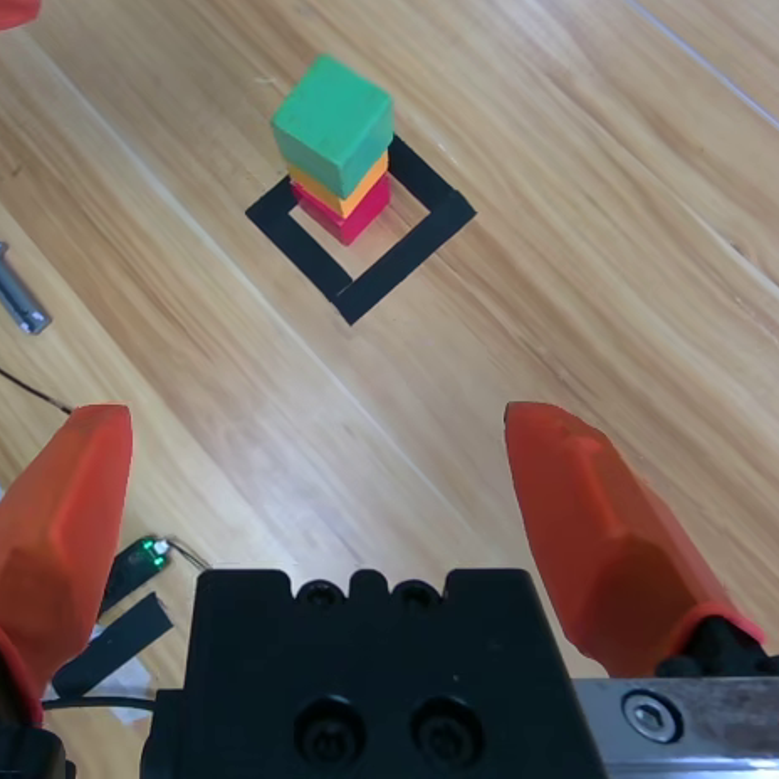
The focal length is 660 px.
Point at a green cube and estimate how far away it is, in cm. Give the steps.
Position in the image: (333, 125)
Edge pixels: (288, 94), (380, 157)
Apparent size = sqrt((380 - 288)^2 + (157 - 94)^2) = 112 px
Actual size: about 5.2 cm
Depth = focal length * actual size / apparent size = 660 * 5.2 / 112 = 30.6 cm
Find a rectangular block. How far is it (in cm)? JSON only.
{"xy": [348, 229], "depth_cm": 38.8}
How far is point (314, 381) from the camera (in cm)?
40.5
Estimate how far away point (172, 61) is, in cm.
44.2
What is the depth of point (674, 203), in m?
0.378
